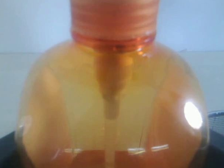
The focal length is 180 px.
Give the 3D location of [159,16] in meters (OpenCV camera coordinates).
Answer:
(0.136, -0.191, 0.512)

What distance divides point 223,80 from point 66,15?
0.446m

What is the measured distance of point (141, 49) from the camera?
561mm

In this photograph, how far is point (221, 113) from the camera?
0.243m

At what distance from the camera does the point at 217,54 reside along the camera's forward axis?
0.597 metres

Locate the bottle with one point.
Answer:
(109,107)

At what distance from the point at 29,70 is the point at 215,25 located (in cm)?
53.8

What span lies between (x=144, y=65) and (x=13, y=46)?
400mm

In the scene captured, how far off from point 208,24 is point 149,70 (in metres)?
0.232

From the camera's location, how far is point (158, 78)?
0.454 metres

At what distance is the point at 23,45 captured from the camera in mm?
550

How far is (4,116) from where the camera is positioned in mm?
330

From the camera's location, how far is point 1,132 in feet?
0.988

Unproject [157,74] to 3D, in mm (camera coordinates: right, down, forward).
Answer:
(119, -24, 470)

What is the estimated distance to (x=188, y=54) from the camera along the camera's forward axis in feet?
1.918
